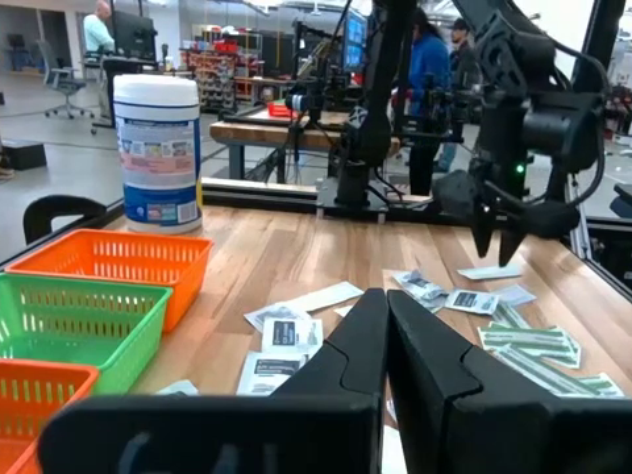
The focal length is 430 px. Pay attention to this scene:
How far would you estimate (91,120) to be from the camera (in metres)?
4.869

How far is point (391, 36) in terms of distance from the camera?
24.65 inches

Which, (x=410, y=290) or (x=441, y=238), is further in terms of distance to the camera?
(x=441, y=238)

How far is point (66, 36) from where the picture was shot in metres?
4.684

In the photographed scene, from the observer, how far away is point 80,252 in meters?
0.485

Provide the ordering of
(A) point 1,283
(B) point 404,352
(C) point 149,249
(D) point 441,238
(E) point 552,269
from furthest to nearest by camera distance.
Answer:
(D) point 441,238, (E) point 552,269, (C) point 149,249, (A) point 1,283, (B) point 404,352

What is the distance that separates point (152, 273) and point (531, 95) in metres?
0.450

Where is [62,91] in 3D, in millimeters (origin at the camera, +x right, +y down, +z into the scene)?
(-2706, -1561, 4807)

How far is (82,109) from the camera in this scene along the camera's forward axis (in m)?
4.630

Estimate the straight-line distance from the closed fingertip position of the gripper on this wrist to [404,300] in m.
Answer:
0.014

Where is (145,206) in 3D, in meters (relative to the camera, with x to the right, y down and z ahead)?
(-0.216, -0.039, 0.564)

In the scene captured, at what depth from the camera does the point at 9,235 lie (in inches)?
92.58

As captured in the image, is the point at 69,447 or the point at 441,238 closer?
the point at 69,447

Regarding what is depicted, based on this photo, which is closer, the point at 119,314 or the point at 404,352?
the point at 404,352

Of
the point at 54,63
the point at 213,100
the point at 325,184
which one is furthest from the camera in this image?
the point at 54,63

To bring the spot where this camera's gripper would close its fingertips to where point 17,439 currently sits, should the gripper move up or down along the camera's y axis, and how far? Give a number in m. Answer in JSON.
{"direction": "down", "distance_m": 0.110}

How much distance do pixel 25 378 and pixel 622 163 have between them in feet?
12.719

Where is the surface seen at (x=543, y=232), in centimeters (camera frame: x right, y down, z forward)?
(24.8, -0.5, 44.5)

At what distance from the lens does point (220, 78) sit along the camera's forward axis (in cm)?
113.7

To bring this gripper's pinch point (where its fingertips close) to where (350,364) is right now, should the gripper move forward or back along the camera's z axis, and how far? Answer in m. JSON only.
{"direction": "back", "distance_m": 0.041}

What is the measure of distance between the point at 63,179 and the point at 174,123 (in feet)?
10.508

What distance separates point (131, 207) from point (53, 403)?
34.1 centimetres

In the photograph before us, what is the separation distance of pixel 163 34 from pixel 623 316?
4567 mm

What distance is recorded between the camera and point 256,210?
0.775 metres

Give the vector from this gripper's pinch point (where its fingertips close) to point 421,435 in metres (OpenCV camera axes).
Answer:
(-0.001, 0.013, -0.037)

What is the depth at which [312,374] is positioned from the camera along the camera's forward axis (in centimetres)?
6.4

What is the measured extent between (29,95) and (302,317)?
5497 millimetres
